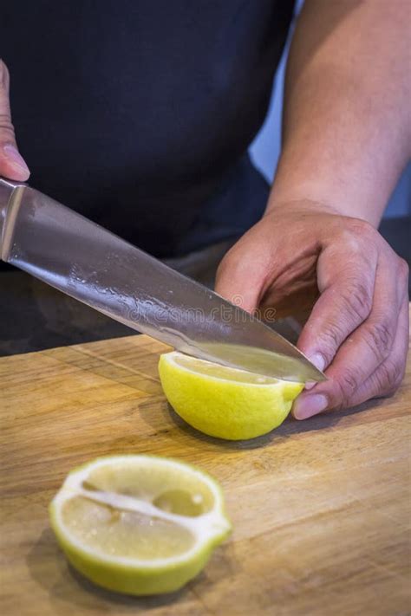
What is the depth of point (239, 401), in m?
0.49
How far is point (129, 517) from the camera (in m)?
0.40
